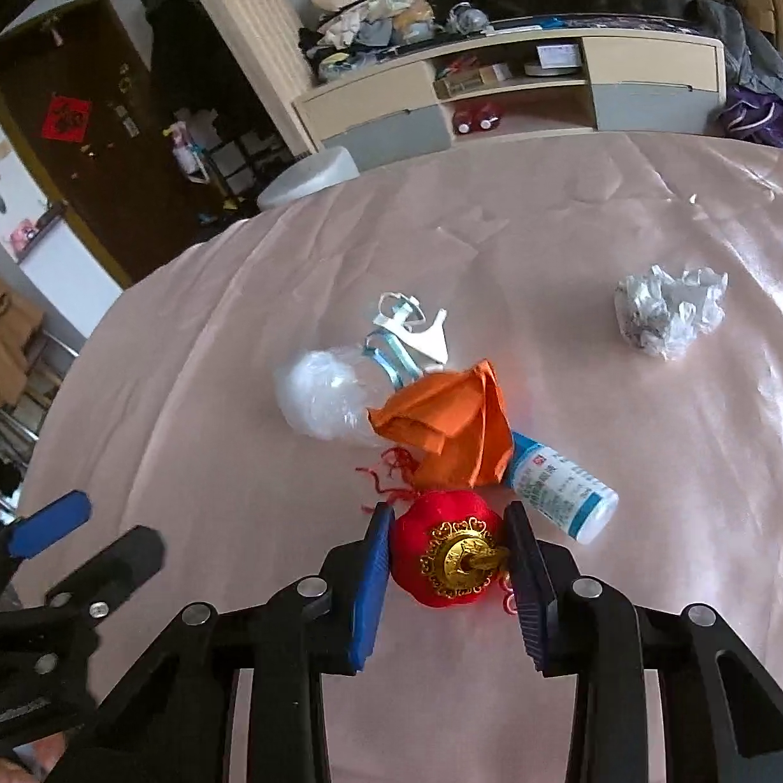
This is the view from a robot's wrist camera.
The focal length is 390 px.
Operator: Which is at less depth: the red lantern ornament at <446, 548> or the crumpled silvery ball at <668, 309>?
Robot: Should be the red lantern ornament.
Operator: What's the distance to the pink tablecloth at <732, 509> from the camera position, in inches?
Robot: I'd say 4.2 inches.
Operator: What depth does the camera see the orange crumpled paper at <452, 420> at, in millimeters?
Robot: Close to 118 millimeters.
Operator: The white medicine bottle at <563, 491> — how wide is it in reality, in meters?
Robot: roughly 0.019 meters
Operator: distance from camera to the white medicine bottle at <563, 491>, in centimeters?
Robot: 11.2 centimeters or so.
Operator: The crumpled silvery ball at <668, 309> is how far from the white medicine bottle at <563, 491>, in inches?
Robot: Roughly 3.1 inches.
